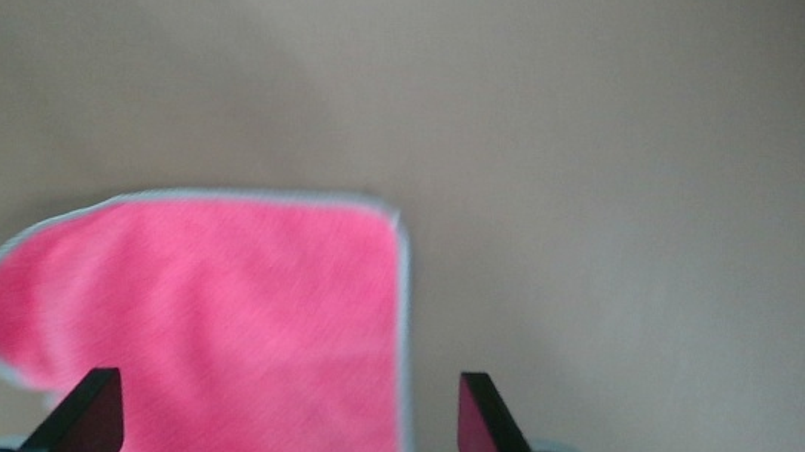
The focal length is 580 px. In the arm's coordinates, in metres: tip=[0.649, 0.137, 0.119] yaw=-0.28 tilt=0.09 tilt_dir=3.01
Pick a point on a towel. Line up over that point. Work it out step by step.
Towel: at (249, 311)
Going straight down, the gripper lands at: (330, 269)
Gap right in the picture ≈ -0.040 m
Gap up in the picture ≈ -0.022 m
Picture right, in the arm's axes = (cos(yaw), sin(yaw)) = (cos(-0.28), sin(-0.28)) = (0.961, -0.276)
Picture up, in the arm's axes = (-sin(yaw), cos(yaw)) = (0.276, 0.961)
Move = gap right × picture right + gap up × picture up = -0.040 × (0.961, -0.276) + (-0.022) × (0.276, 0.961) = (-0.045, -0.010) m
Target = tip + move = (0.649, 0.137) + (-0.045, -0.010) = (0.604, 0.127) m
Distance to move = √((-0.045)² + (-0.010)²) = 0.046 m
Lined up before moving (within 0.02 m)? 0.046 ≥ 0.02, so no
